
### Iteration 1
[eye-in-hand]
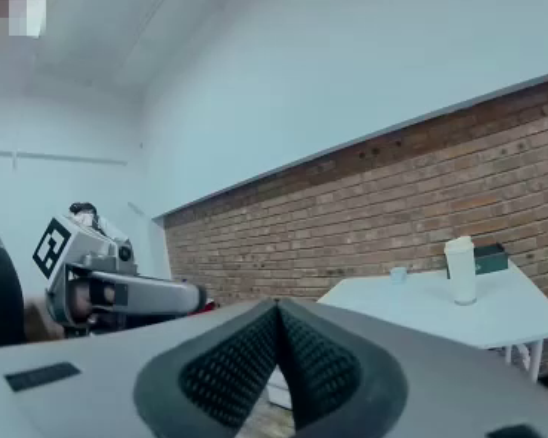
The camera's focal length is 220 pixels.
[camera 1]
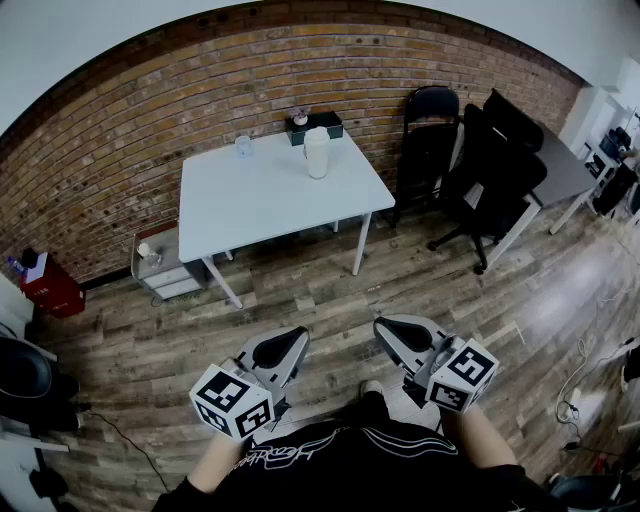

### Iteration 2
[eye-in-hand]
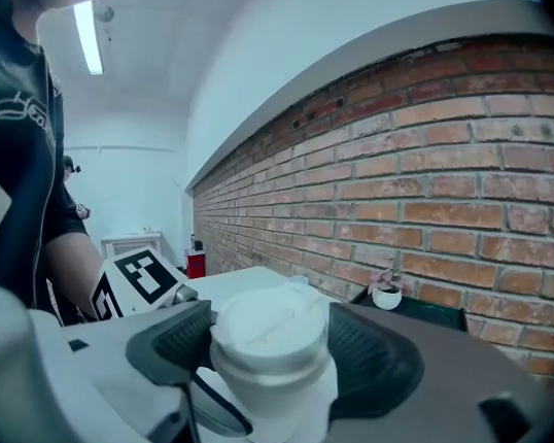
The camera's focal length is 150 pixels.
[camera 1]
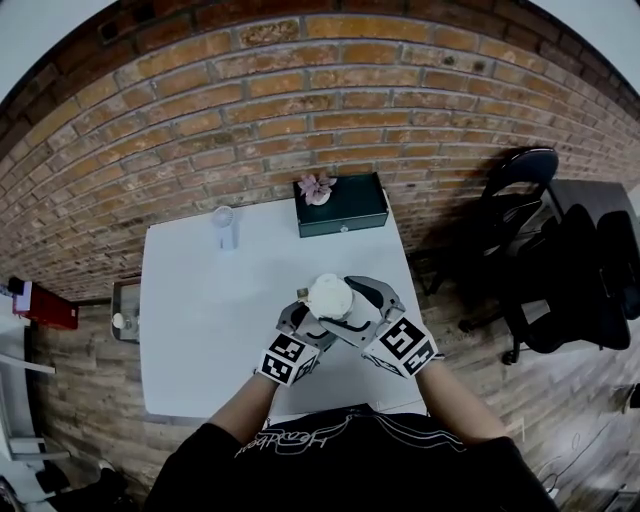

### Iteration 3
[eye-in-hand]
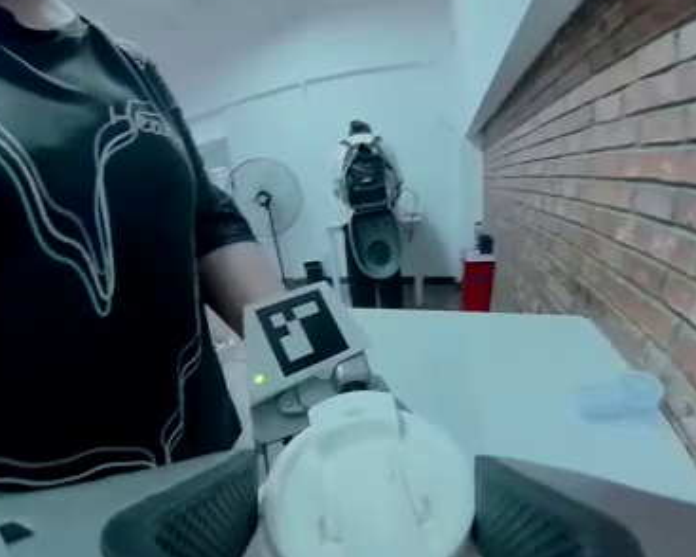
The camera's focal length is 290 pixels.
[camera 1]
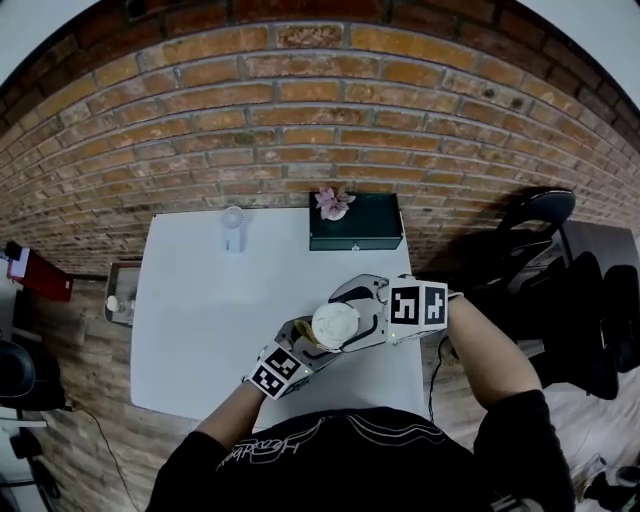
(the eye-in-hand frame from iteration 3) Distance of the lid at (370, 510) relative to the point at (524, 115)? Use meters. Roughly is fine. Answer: 1.4 metres
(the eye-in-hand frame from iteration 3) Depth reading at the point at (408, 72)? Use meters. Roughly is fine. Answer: 2.2 metres
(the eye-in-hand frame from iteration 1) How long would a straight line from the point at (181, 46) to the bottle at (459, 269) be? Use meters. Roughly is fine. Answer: 2.8 metres
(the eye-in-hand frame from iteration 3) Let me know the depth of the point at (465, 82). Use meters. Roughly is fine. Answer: 1.6 metres
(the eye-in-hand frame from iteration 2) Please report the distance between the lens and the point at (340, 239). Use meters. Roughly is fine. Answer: 0.4 metres
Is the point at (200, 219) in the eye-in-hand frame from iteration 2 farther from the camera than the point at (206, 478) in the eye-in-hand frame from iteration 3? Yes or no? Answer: yes
